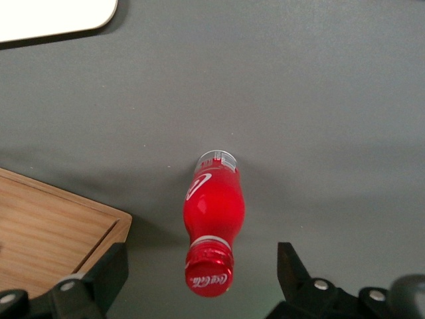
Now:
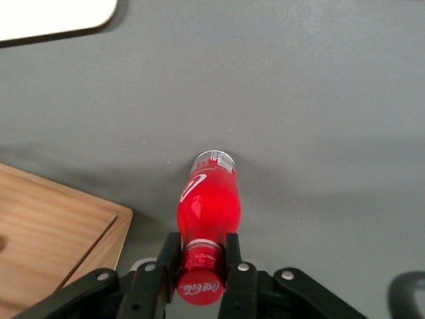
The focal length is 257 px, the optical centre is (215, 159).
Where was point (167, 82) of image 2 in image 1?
[167, 84]
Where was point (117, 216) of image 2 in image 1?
[116, 221]
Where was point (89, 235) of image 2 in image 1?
[86, 241]
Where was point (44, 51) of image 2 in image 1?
[42, 53]
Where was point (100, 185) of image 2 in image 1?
[99, 190]
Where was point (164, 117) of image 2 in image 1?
[164, 120]
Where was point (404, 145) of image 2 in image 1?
[411, 150]
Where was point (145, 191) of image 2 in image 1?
[144, 195]
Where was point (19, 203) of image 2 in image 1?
[15, 207]
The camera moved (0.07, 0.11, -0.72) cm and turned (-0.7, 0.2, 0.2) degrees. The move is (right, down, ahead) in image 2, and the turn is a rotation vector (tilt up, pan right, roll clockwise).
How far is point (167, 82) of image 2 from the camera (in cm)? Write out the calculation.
In image 1: (167, 84)
Lens distortion: small
Corrected for the turn = (167, 84) rotated by (0.7, -0.2, -0.2) degrees = (166, 81)
Shift in x = 166 − 167 = -1 px, too small to triangulate
Estimated depth ≈ 29.3 cm
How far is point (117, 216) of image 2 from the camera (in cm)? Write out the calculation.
In image 1: (116, 221)
Lens distortion: small
Corrected for the turn = (116, 221) rotated by (0.7, -0.2, -0.2) degrees = (115, 218)
Shift in x = 115 − 117 = -2 px, too small to triangulate
Estimated depth ≈ 31.0 cm
